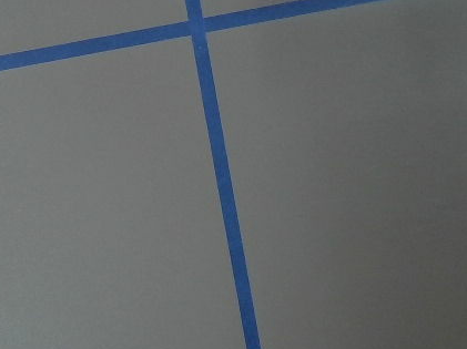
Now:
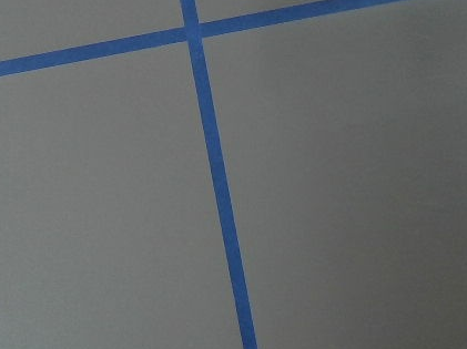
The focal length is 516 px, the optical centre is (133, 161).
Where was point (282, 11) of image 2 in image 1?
[287, 6]
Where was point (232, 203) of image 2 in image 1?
[235, 199]
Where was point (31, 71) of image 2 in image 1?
[33, 65]
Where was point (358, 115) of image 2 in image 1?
[364, 111]
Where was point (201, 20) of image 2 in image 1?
[205, 14]
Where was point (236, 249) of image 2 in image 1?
[240, 246]
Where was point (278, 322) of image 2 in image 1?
[282, 320]
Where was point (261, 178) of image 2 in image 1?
[265, 174]
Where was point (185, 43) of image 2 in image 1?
[189, 38]
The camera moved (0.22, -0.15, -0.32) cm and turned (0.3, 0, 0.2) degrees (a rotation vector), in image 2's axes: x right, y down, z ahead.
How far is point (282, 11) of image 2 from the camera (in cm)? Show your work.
Match in image 1: (287, 6)
Lens distortion: small
Without the rotation = (287, 6) rotated by (-0.3, 0, -0.2) degrees = (286, 8)
Parallax in x = 286 - 282 = 4 px, too small to triangulate
Depth by eye ~ 35.3 cm
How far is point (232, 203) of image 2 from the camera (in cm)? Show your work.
Match in image 1: (235, 199)
Lens distortion: small
Without the rotation = (235, 199) rotated by (-0.3, 0, -0.2) degrees = (235, 201)
Parallax in x = 235 - 232 = 3 px, too small to triangulate
Depth by eye ~ 36.0 cm
